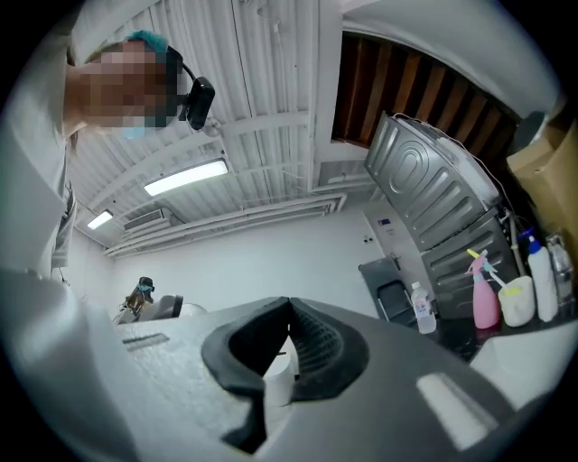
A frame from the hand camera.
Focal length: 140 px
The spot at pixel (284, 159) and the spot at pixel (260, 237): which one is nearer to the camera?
the spot at pixel (284, 159)
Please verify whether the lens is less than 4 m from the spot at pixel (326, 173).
yes
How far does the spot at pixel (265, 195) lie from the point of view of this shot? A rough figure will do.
about 2.4 m
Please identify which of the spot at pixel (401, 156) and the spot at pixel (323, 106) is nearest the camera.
the spot at pixel (401, 156)
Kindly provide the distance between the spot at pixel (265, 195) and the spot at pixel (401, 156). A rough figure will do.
about 2.1 m
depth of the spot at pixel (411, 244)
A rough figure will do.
about 2.2 m
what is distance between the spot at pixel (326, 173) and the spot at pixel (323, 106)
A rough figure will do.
about 1.2 m
